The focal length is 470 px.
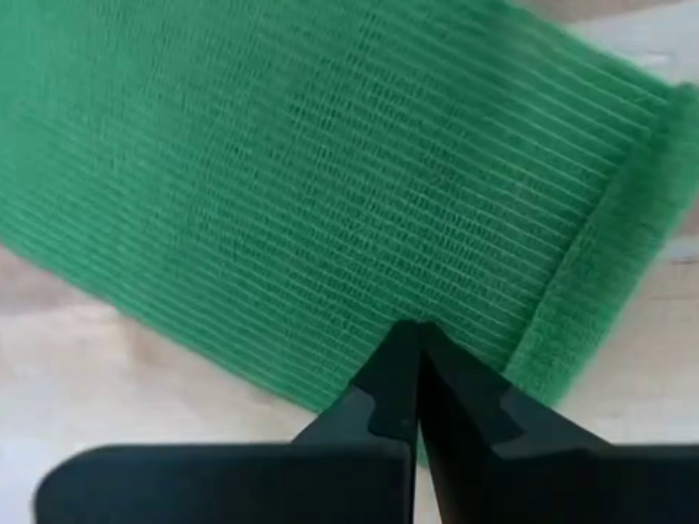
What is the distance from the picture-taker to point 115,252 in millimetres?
114

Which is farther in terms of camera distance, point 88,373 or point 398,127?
point 88,373

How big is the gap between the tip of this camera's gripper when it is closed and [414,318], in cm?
0.7

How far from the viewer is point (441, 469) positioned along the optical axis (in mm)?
80

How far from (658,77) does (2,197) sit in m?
0.15

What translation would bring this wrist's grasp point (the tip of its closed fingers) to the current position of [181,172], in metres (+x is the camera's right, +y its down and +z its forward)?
(-0.054, -0.039, 0.000)

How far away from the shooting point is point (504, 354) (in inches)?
4.01

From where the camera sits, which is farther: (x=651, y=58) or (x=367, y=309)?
(x=367, y=309)

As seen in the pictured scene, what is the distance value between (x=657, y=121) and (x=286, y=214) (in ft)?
0.25

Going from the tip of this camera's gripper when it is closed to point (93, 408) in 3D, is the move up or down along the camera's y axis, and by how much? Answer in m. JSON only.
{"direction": "down", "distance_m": 0.020}

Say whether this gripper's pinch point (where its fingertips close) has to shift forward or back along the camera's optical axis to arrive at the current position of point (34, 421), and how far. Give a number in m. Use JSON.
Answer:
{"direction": "forward", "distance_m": 0.026}

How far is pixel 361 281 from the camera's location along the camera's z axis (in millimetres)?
106

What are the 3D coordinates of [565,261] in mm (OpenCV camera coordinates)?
(45, 0, 95)

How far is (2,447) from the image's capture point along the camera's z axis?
0.14m

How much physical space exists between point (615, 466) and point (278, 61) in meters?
0.09

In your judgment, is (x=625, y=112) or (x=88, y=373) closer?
(x=625, y=112)

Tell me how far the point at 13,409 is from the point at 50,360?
22 mm

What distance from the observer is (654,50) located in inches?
3.20

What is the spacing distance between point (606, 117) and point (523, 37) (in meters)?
0.02

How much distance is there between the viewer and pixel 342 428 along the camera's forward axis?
6.1 centimetres

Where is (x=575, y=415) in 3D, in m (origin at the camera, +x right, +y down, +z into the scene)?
(0.051, 0.035, 0.103)

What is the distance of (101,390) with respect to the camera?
126mm

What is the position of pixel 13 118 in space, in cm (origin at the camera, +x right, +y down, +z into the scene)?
(-7.9, -3.4, 11.4)

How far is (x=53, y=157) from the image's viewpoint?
114 millimetres

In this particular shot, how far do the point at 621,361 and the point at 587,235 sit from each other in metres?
0.03
